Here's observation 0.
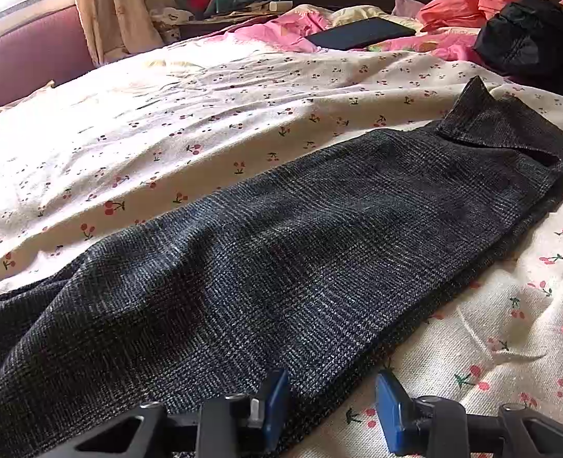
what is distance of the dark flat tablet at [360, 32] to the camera 814 millimeters
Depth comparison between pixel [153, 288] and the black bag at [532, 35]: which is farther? the black bag at [532, 35]
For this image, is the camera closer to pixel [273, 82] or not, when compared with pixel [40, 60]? yes
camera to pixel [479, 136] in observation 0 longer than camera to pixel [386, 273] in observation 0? yes
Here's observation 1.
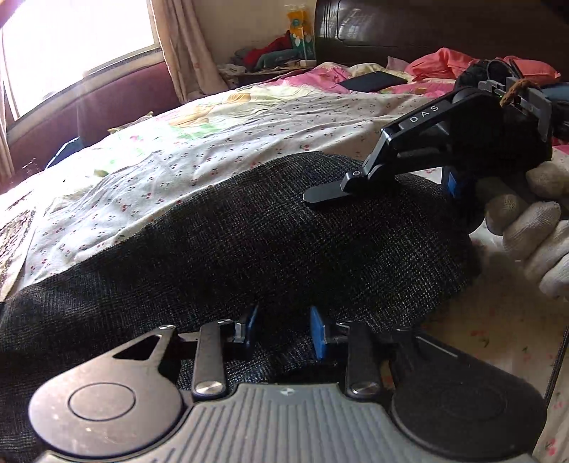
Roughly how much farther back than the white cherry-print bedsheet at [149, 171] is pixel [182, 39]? 994 millimeters
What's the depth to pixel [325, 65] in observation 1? 1034 millimeters
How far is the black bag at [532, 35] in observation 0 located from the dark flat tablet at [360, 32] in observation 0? 460 millimeters
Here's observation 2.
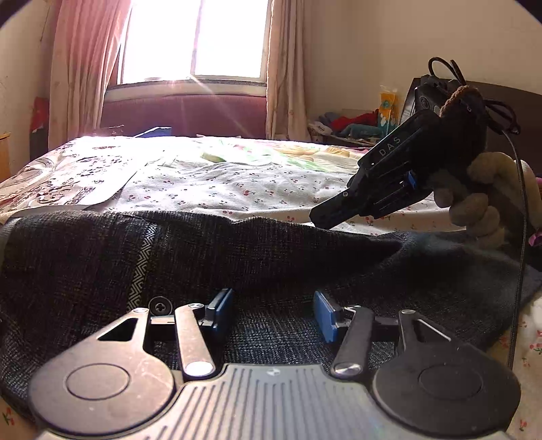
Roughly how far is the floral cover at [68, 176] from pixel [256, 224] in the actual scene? 490 millimeters
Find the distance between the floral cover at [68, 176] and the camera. 400 millimeters
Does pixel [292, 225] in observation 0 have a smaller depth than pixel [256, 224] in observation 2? no
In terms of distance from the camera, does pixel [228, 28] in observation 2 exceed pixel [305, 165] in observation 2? yes
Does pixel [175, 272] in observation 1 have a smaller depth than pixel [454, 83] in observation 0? yes
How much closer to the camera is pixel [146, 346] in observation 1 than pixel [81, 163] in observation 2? 420 millimeters
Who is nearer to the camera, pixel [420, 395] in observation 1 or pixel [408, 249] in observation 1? pixel [420, 395] in observation 1
